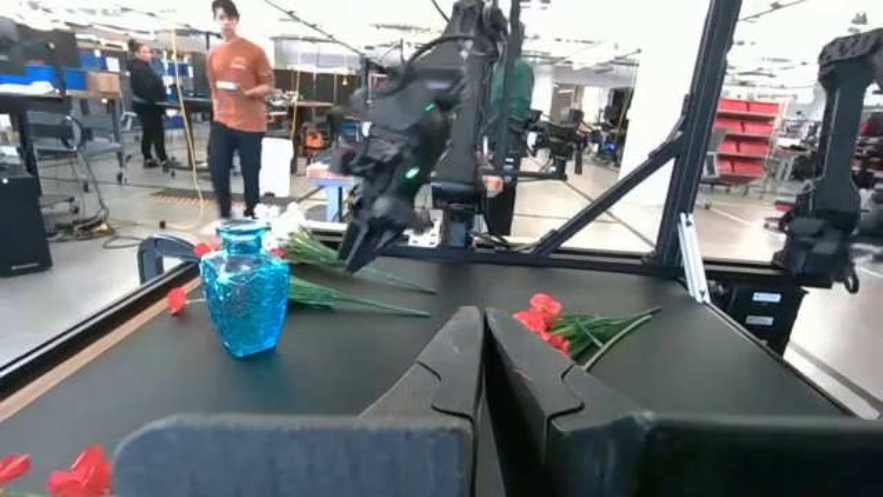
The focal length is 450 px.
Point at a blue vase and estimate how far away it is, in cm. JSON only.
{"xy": [246, 275], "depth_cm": 42.2}
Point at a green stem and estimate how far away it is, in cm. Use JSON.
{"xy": [645, 318], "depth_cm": 59.2}
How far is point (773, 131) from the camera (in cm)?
421.0
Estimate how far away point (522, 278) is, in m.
0.70
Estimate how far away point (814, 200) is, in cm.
71.5
